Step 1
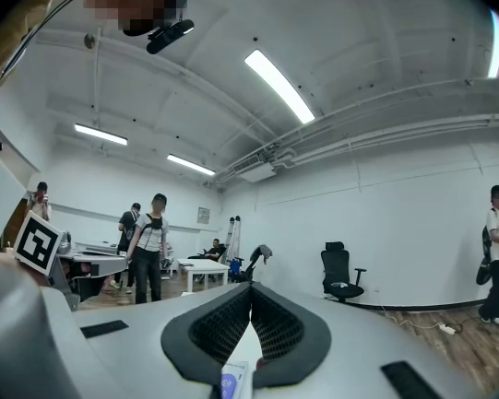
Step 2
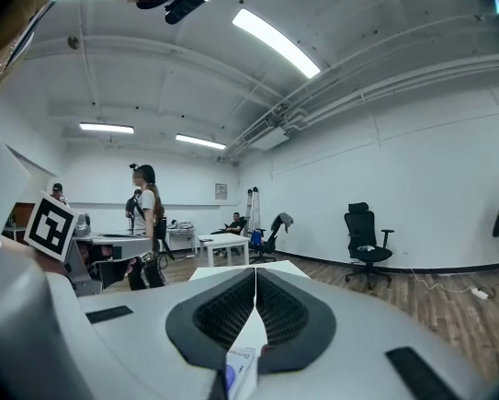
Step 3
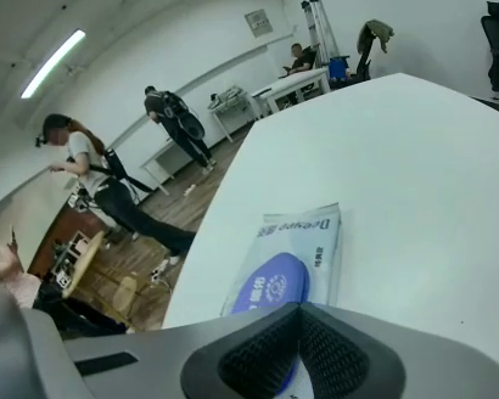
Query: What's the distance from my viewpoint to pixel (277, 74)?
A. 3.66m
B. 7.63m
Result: A
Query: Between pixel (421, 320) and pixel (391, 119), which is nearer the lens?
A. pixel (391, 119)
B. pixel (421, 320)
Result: B
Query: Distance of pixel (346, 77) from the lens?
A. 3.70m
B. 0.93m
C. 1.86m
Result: C
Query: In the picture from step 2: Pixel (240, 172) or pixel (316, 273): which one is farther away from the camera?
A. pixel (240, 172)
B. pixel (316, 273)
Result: A
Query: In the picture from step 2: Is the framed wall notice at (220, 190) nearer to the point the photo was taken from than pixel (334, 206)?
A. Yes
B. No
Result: B
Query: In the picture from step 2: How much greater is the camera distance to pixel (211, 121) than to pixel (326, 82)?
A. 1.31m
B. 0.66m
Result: A
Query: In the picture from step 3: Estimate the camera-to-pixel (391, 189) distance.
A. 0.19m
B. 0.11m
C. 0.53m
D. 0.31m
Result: A
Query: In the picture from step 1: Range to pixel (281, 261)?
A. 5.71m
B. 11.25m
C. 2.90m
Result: C
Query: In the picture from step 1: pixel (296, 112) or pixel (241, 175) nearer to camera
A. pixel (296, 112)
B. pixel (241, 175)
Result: A
